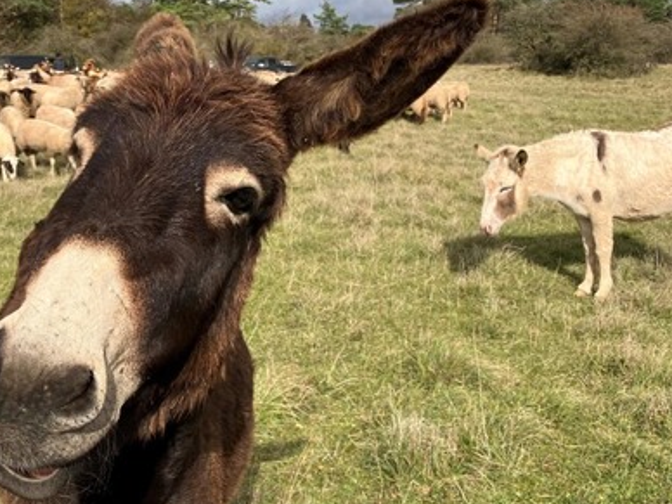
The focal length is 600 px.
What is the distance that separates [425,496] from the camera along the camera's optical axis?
4.32 m

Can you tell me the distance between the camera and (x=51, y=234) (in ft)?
5.42

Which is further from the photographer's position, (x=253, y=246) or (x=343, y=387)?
(x=343, y=387)

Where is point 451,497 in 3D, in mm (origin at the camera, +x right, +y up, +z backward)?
(813, -1755, -4298)

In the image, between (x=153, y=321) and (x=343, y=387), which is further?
(x=343, y=387)

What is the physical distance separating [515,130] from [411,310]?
1677 cm

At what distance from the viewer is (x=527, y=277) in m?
8.60

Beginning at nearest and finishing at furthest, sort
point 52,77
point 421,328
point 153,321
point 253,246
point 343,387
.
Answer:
point 153,321
point 253,246
point 343,387
point 421,328
point 52,77

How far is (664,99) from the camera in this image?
29381 millimetres

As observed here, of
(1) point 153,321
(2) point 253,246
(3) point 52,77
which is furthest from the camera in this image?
(3) point 52,77

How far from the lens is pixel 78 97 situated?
20067 millimetres

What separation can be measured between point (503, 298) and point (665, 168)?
117 inches

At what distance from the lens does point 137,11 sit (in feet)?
208

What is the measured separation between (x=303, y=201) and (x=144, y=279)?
10582 millimetres

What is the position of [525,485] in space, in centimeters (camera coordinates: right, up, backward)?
(138, -172, -447)

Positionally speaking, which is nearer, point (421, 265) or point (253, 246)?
point (253, 246)

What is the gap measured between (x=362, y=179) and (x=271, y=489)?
1078 centimetres

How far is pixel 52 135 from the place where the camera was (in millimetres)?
14692

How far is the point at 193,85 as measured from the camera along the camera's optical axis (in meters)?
2.05

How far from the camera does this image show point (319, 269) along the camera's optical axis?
844cm

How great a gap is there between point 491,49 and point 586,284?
52.0m

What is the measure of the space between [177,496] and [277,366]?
365 cm

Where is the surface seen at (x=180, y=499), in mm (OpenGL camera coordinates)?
(-580, -925, -2179)
